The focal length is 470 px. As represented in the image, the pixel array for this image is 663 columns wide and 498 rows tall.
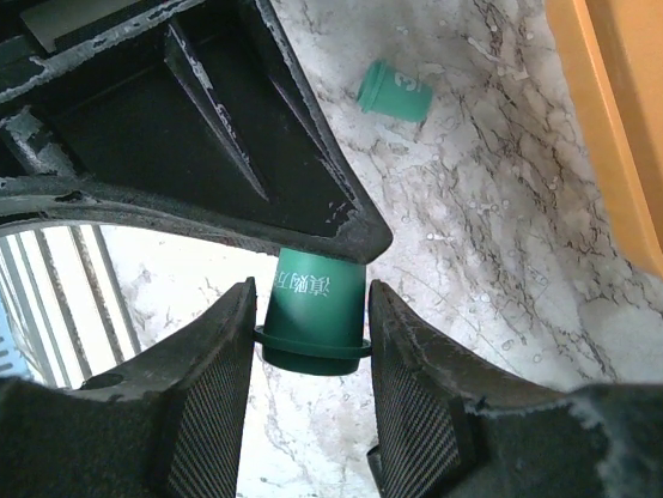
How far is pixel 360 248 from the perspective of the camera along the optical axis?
12.9 cm

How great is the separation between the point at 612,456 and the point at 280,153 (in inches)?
4.04

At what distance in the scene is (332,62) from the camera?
0.322 m

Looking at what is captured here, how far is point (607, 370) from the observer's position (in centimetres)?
32.5

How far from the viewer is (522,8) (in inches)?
12.18

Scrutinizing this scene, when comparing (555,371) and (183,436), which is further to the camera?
(555,371)

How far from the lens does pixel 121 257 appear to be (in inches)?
13.62

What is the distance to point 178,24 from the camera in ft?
0.327

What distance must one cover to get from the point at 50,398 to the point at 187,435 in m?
0.033

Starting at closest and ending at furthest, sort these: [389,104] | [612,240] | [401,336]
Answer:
[401,336]
[389,104]
[612,240]

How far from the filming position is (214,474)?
0.286 feet

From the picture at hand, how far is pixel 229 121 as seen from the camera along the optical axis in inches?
4.34

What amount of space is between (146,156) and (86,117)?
1.5 cm

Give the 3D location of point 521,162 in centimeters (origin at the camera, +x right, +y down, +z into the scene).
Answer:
(12.8, -5.9, 31.8)

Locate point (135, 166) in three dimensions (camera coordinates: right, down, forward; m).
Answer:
(-0.045, -0.019, 0.105)

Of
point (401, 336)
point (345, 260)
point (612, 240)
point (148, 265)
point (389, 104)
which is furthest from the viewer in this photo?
point (148, 265)

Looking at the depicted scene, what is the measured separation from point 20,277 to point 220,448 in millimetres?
341

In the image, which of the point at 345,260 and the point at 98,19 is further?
the point at 345,260

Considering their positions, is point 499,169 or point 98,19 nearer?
point 98,19

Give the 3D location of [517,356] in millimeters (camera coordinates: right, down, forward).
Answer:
(129, 74, 329)

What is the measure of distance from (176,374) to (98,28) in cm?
7.2

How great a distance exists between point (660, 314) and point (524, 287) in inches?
3.55

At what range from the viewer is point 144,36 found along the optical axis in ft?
0.317
